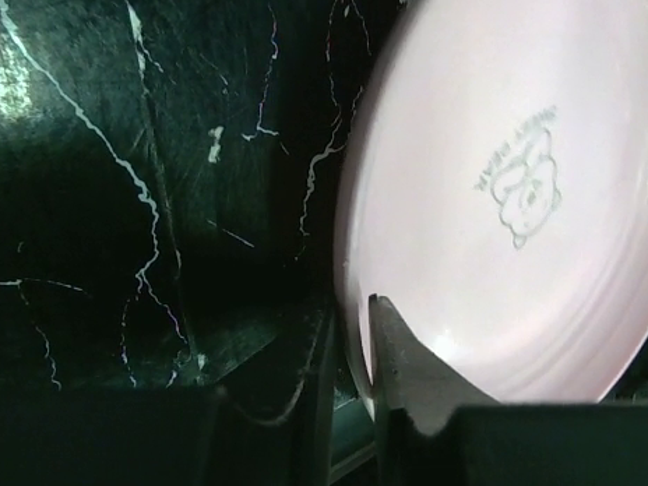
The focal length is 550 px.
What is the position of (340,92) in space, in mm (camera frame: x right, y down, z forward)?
(4, -39, 143)

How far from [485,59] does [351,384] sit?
0.107m

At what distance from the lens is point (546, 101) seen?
17.6 cm

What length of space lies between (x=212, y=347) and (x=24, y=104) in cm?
7.0

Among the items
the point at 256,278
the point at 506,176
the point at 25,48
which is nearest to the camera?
the point at 25,48

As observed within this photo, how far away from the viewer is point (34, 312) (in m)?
0.115

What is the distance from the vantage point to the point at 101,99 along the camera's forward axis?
111mm

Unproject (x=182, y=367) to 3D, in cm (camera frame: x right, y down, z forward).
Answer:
(-3.5, 3.1, 13.8)

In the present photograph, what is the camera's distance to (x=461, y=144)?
0.531ft

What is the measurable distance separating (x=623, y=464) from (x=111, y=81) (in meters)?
0.111

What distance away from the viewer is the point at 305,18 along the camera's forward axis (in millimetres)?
132

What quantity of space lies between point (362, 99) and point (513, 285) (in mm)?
91

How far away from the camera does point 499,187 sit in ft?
0.575

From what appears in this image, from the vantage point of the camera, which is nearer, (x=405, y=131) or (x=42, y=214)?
(x=42, y=214)

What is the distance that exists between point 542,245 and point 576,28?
0.075 meters

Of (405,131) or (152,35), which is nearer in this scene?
(152,35)

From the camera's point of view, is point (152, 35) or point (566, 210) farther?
point (566, 210)

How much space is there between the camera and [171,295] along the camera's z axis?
0.131m

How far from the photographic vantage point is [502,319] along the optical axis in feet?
0.639

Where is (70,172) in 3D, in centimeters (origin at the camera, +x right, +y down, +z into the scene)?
(-5.0, -1.4, 11.2)

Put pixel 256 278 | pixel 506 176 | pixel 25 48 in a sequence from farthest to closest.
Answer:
pixel 506 176, pixel 256 278, pixel 25 48

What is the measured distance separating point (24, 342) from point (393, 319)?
7.7cm

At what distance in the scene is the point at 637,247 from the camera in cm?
21.5
